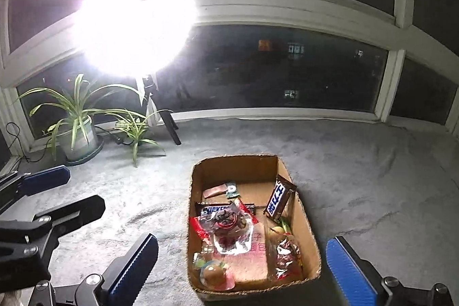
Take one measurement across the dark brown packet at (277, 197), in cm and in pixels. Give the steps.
Actual span: about 7.1 cm
Opposite edges: (267, 216), (288, 181)
Span in pixels = sqrt((288 - 267)^2 + (216 - 181)^2) = 41 px
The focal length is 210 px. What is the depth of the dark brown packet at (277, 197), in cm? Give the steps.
Distance = focal length * actual span / span in pixels = 210 * 7.1 / 41 = 36.4 cm
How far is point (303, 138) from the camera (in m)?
0.585
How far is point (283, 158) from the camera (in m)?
0.509
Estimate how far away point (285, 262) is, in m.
0.265
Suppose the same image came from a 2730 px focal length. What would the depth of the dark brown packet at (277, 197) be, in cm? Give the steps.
Distance = focal length * actual span / span in pixels = 2730 * 7.1 / 41 = 472.8 cm
